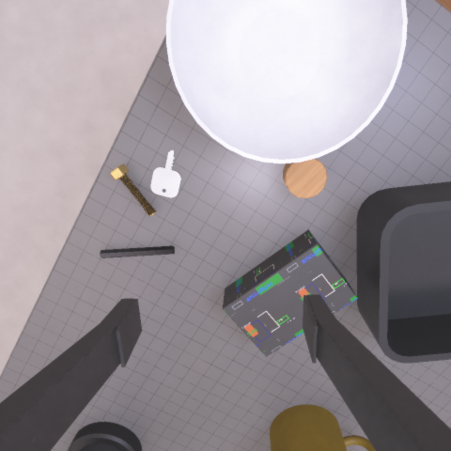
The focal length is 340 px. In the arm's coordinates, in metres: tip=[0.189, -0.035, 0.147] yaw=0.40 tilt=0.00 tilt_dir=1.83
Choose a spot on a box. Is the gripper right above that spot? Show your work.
Box: at (282, 291)
Spot straight below the gripper: (235, 191)
Error right in the image ≈ 0.043 m
Error up in the image ≈ -0.090 m
Image right, in the arm's axes = (cos(yaw), sin(yaw)) = (cos(0.40), sin(0.40)) = (0.921, 0.389)
Image up, in the arm's axes = (-sin(yaw), cos(yaw)) = (-0.389, 0.921)
Move = error right · image right + error up · image up = 0.043 · (0.921, 0.389) + (-0.090) · (-0.389, 0.921) = (0.075, -0.066) m
Goal = tip + move = (0.189, -0.035) + (0.075, -0.066) = (0.264, -0.101) m
Length of the move = √(0.075² + (-0.066)²) = 0.100 m
Lined up (within 0.02 m)? 0.100 ≥ 0.02, so no
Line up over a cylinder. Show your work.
Cylinder: at (304, 178)
Spot straight below the gripper: (235, 191)
Error right in the image ≈ 0.064 m
Error up in the image ≈ 0.016 m
Image right, in the arm's axes = (cos(yaw), sin(yaw)) = (cos(0.40), sin(0.40)) = (0.921, 0.389)
Image up, in the arm's axes = (-sin(yaw), cos(yaw)) = (-0.389, 0.921)
Move = error right · image right + error up · image up = 0.064 · (0.921, 0.389) + 0.016 · (-0.389, 0.921) = (0.053, 0.040) m
Goal = tip + move = (0.189, -0.035) + (0.053, 0.040) = (0.242, 0.005) m
Length of the move = √(0.053² + 0.040²) = 0.066 m
Lined up already (within 0.02 m)? 0.066 ≥ 0.02, so no
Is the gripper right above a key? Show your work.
Key: at (166, 178)
Spot straight below the gripper: (235, 191)
Error right in the image ≈ -0.066 m
Error up in the image ≈ 0.015 m
Image right, in the arm's axes = (cos(yaw), sin(yaw)) = (cos(0.40), sin(0.40)) = (0.921, 0.389)
Image up, in the arm's axes = (-sin(yaw), cos(yaw)) = (-0.389, 0.921)
Move = error right · image right + error up · image up = -0.066 · (0.921, 0.389) + 0.015 · (-0.389, 0.921) = (-0.067, -0.012) m
Goal = tip + move = (0.189, -0.035) + (-0.067, -0.012) = (0.122, -0.047) m
Length of the move = √((-0.067)² + (-0.012)²) = 0.068 m
Lined up (within 0.02 m)? 0.068 ≥ 0.02, so no
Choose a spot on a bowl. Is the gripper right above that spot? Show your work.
Bowl: at (285, 70)
Spot straight below the gripper: (235, 191)
Error right in the image ≈ 0.048 m
Error up in the image ≈ 0.109 m
Image right, in the arm's axes = (cos(yaw), sin(yaw)) = (cos(0.40), sin(0.40)) = (0.921, 0.389)
Image up, in the arm's axes = (-sin(yaw), cos(yaw)) = (-0.389, 0.921)
Move = error right · image right + error up · image up = 0.048 · (0.921, 0.389) + 0.109 · (-0.389, 0.921) = (0.002, 0.119) m
Goal = tip + move = (0.189, -0.035) + (0.002, 0.119) = (0.191, 0.084) m
Length of the move = √(0.002² + 0.119²) = 0.119 m
Lined up (within 0.02 m)? 0.119 ≥ 0.02, so no
